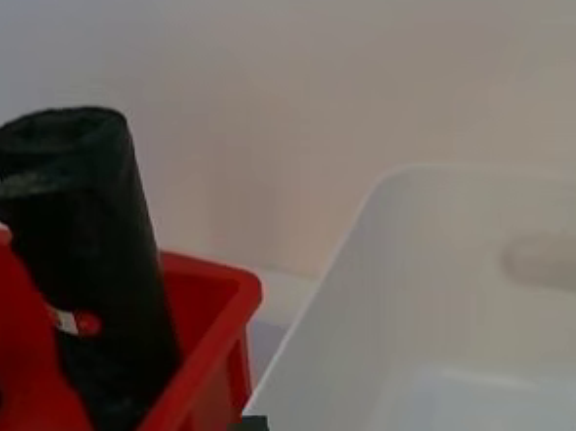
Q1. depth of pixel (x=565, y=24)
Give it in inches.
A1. 13 in

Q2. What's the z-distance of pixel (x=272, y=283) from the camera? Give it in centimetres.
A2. 48 cm

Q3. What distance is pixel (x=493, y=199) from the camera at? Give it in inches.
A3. 13 in

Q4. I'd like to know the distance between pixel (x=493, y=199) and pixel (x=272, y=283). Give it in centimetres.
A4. 18 cm

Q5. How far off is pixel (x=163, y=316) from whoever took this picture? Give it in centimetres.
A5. 32 cm

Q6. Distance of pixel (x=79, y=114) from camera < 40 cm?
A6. yes

